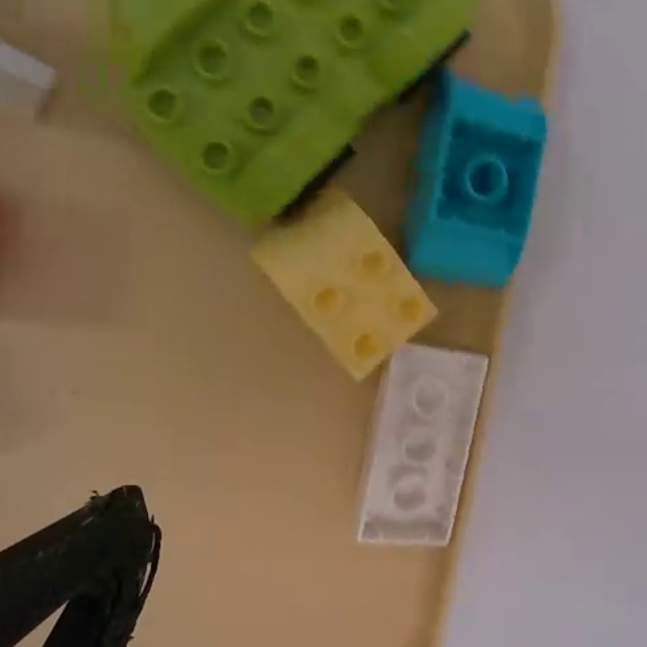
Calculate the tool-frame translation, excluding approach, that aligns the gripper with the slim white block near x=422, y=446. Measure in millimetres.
The alignment correction needed for the slim white block near x=422, y=446 in the end effector's frame is 6 mm to the right and 36 mm down.
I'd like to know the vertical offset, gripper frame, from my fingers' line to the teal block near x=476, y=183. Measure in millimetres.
Approximately 43 mm up.
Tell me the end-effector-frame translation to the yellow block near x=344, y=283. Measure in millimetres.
You'd move 16 mm to the left, 20 mm up and 66 mm forward.
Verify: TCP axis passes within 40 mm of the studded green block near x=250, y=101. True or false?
False
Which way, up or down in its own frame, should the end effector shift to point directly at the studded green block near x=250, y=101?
For pointing at the studded green block near x=250, y=101, the required vertical shift in gripper coordinates is up.
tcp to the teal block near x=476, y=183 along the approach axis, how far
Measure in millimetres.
Approximately 88 mm.
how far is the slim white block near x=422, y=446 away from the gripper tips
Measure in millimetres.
It measures 74 mm.
